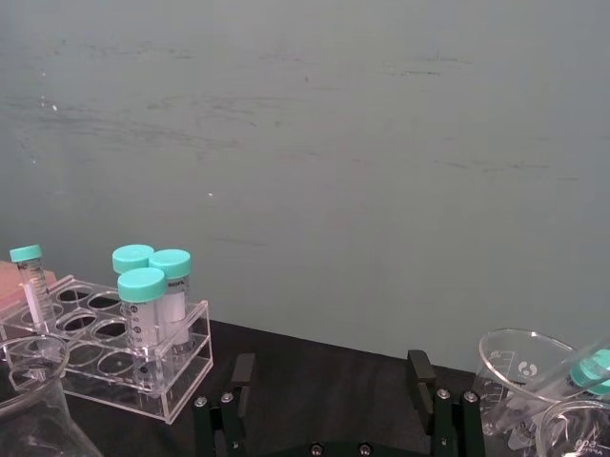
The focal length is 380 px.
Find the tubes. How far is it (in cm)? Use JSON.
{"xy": [153, 296], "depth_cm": 28.1}
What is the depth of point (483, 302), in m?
0.661
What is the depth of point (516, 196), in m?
0.586
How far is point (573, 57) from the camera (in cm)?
50.3
